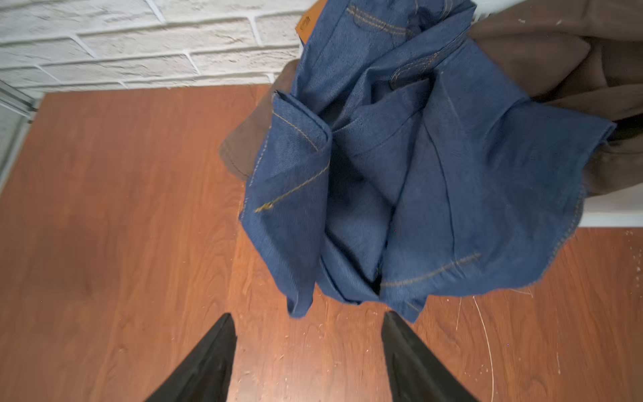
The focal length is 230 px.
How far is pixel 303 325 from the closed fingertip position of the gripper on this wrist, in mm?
241

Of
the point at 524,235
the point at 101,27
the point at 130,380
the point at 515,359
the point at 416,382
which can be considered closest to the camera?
the point at 416,382

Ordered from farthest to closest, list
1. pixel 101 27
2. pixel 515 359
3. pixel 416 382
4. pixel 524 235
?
pixel 101 27 > pixel 515 359 > pixel 524 235 > pixel 416 382

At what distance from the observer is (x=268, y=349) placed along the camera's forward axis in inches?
12.04

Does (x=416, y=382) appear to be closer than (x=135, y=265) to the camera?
Yes

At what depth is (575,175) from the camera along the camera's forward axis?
18.9cm

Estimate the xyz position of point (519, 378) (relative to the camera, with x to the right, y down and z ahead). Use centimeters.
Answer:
(23.9, 19.5, 25.8)

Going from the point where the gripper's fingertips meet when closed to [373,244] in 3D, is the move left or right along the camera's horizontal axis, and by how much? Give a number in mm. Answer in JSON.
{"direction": "right", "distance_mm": 58}

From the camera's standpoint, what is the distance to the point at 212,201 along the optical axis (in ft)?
1.233

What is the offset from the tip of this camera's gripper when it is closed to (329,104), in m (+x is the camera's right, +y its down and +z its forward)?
(0.019, -0.135, 0.127)

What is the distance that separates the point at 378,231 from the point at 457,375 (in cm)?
21.1

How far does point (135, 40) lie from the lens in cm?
37.5

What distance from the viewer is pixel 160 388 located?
0.060 metres

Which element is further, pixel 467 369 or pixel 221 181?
pixel 221 181

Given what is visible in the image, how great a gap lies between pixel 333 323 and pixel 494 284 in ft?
0.630

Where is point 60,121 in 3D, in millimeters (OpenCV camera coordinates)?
(-537, -151, 480)

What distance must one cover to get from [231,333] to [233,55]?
1.360ft

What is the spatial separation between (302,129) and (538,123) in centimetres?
23.5

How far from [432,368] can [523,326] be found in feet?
1.042

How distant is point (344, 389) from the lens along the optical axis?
28.2 centimetres

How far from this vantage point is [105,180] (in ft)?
1.378

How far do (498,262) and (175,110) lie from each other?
0.529 meters

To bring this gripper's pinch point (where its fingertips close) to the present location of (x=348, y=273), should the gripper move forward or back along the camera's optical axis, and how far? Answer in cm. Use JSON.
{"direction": "forward", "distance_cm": 11.9}

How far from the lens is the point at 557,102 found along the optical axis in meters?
0.234

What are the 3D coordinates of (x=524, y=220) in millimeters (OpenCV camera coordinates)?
(179, 19, 188)

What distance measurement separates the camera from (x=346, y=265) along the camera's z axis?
21.3 centimetres

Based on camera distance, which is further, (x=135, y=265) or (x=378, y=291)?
(x=135, y=265)
